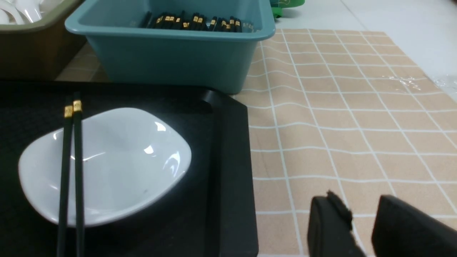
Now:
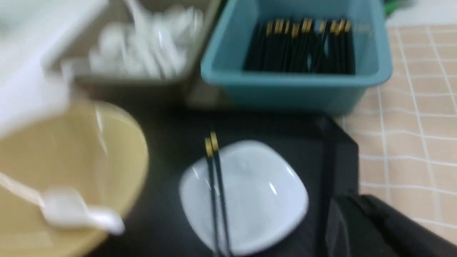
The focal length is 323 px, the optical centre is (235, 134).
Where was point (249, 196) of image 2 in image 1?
[120, 165]
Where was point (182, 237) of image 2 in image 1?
[16, 218]
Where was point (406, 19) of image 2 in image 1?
[289, 24]
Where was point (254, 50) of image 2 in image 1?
hidden
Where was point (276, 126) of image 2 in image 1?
[160, 100]
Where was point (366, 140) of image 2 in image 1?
[255, 113]
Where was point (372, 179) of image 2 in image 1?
[265, 146]
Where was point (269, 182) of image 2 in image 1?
[146, 148]
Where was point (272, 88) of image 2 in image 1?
[152, 49]
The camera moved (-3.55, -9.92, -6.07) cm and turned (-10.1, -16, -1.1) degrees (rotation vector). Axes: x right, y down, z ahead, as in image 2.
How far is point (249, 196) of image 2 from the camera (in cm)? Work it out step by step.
Same point in image 1: (120, 165)
Lens distortion: small
With the camera's turn undone = (120, 165) rotated by (10.1, 16, 1.1) degrees = (215, 106)
Disparity in y = 106 − 196 = -90 px
Pixels from centre = 106 − 134 = -28 px
Depth = (focal length × move down − pixels from centre × move ahead) / disparity = (323 × (-9.92) − (-28) × (-6.07)) / (-90) = (-3204.16 − 169.96) / (-90) = -3374.12 / (-90) = 37.5 cm
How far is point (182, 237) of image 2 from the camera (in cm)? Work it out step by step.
Same point in image 1: (16, 218)
Lens distortion: small
With the camera's turn undone = (16, 218) rotated by (10.1, 16, 1.1) degrees = (132, 149)
Disparity in y = 149 − 237 = -88 px
Pixels from centre = 149 − 134 = 15 px
Depth = (focal length × move down − pixels from centre × move ahead) / disparity = (323 × (-9.92) − 15 × (-6.07)) / (-88) = (-3204.16 − (-91.05)) / (-88) = -3113.11 / (-88) = 35.4 cm
